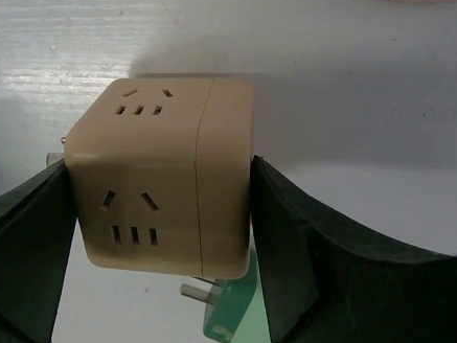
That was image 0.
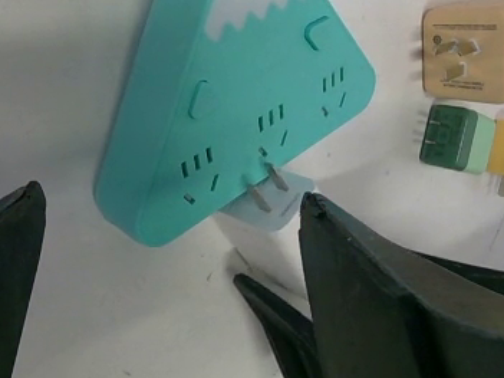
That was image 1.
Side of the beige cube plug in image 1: right.
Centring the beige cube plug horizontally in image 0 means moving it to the right.
